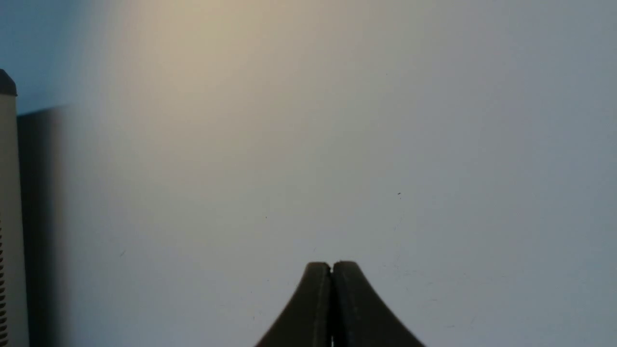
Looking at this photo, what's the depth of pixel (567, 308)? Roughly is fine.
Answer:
59 cm.
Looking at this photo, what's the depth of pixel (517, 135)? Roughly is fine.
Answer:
60 cm.
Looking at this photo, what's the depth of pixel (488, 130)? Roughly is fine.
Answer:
61 cm.
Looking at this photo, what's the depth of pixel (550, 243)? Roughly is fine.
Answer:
59 cm.
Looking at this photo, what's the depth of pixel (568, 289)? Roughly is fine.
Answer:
58 cm.
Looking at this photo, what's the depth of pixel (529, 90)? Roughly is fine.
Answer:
59 cm.
